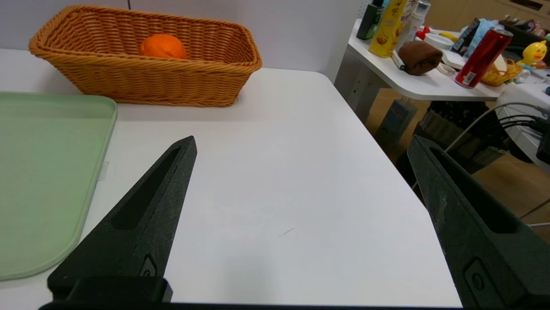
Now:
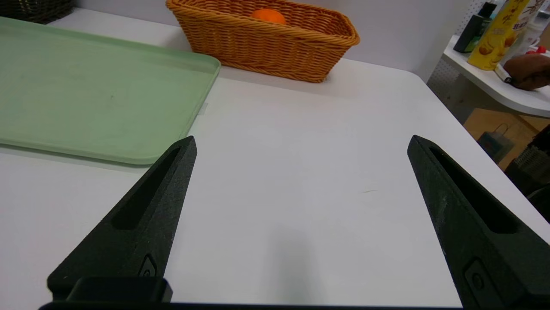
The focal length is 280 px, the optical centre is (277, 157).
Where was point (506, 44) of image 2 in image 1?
[397, 34]
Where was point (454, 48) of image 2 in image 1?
[357, 35]
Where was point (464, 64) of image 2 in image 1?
[366, 53]
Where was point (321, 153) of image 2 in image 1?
[238, 197]
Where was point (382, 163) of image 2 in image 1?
[298, 194]
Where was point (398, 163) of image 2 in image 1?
[313, 190]
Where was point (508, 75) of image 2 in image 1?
[402, 63]
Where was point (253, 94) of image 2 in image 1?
[160, 137]
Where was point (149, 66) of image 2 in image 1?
[26, 122]
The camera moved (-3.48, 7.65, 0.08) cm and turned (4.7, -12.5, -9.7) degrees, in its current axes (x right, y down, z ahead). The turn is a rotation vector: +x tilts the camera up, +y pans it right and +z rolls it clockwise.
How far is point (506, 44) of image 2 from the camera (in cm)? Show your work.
In image 1: (397, 34)
Lens distortion: small
Without the rotation = (397, 34) rotated by (-4.7, 12.5, 9.7) degrees = (493, 75)
Parallax in y = 75 - 44 = 31 px
Pixels from centre = 75 - 157 = -82 px
Depth = (focal length × move down - pixels from centre × move ahead) / parallax = (280 × 7.65 - (-82) × 0.08) / 31 = (2142 - (-6.56)) / 31 = 2148.56 / 31 = 69.3 cm
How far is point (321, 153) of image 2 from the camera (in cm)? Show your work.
In image 1: (238, 197)
Lens distortion: small
Without the rotation = (238, 197) rotated by (-4.7, 12.5, 9.7) degrees = (291, 218)
Parallax in y = 218 - 153 = 65 px
Pixels from centre = 218 - 157 = 61 px
Depth = (focal length × move down - pixels from centre × move ahead) / parallax = (280 × 7.65 - 61 × 0.08) / 65 = (2142 - 4.88) / 65 = 2137.12 / 65 = 32.9 cm
